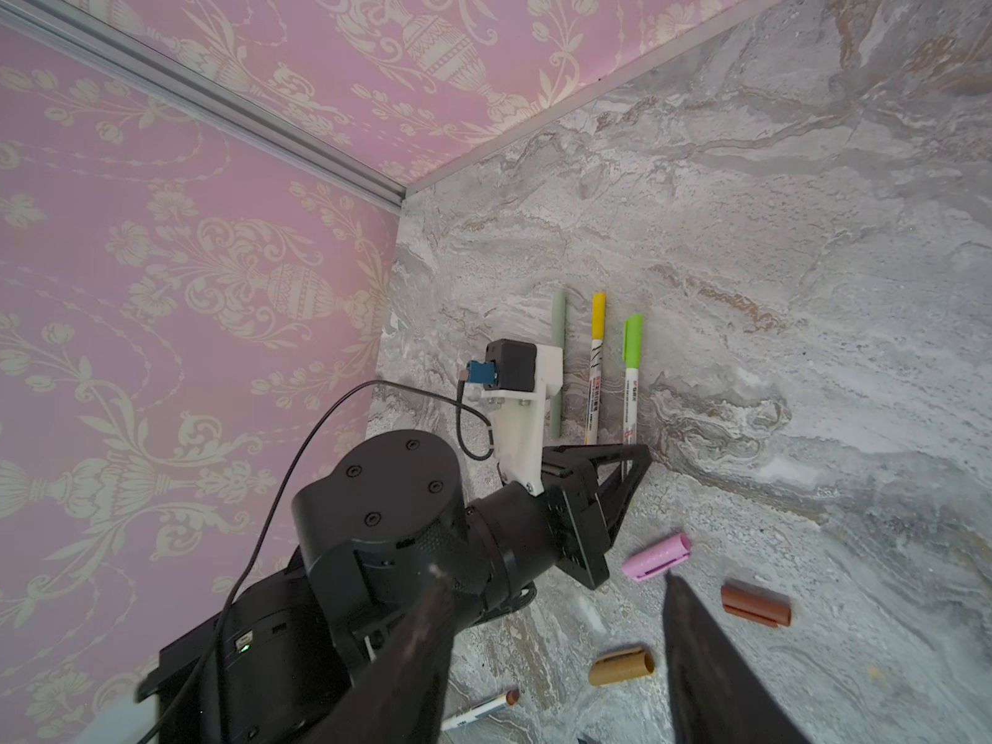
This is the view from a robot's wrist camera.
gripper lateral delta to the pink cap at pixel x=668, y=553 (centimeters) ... right: 9
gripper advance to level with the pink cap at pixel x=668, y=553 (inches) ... 6
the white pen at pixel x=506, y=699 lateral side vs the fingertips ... left
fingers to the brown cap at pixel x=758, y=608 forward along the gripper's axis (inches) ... 4
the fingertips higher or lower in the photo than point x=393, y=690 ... higher
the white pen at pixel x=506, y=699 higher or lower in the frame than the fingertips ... lower
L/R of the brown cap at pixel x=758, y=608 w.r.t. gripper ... right
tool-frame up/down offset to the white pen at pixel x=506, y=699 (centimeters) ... down: 34
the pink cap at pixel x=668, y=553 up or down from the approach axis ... down
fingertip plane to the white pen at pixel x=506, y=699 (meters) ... 0.15
